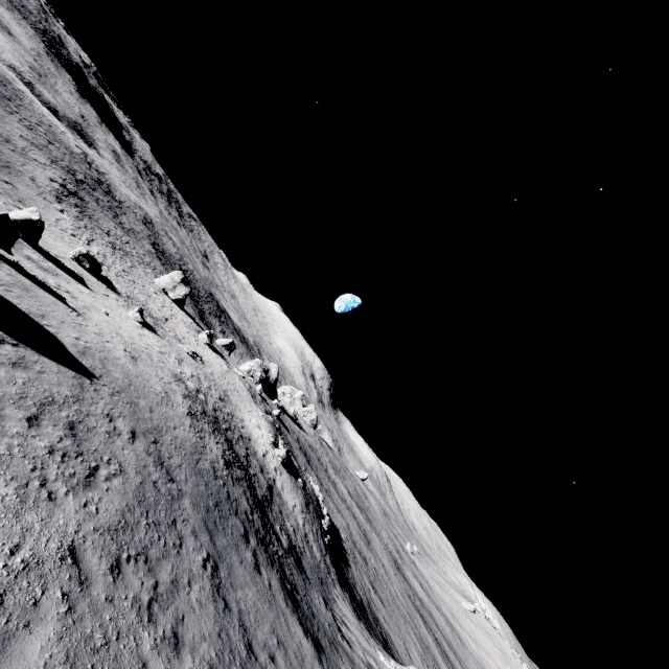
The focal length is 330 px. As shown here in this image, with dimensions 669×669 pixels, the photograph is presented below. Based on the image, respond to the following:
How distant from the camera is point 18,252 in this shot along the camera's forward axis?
19.2 metres

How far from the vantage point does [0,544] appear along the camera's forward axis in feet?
17.9

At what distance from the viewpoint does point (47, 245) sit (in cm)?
2844

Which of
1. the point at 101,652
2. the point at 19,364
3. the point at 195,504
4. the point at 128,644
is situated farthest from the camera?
the point at 195,504

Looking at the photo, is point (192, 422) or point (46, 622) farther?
point (192, 422)

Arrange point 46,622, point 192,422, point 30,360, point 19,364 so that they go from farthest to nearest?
point 192,422, point 30,360, point 19,364, point 46,622

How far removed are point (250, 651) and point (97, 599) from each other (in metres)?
5.05

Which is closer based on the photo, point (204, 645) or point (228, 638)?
point (204, 645)

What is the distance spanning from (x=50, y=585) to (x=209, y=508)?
814cm

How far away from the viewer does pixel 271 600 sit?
12.5 meters

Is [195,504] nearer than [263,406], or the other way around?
[195,504]

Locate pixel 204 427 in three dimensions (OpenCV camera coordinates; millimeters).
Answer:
(-8030, 5708, 20641)

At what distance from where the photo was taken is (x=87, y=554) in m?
6.68

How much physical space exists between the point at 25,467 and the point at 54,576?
8.12 ft

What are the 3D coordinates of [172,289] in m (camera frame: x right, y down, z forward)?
(-28.89, -8.14, 59.84)

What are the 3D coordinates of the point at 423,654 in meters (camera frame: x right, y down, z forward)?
(12.27, 44.00, 45.94)

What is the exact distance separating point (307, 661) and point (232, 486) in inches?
324

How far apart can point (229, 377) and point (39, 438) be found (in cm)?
3798

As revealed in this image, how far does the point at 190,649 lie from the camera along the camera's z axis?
7180 millimetres

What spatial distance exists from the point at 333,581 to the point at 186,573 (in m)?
23.4

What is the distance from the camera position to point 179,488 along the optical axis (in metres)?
12.1

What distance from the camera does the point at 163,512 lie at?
33.4 feet

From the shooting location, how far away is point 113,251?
49875mm
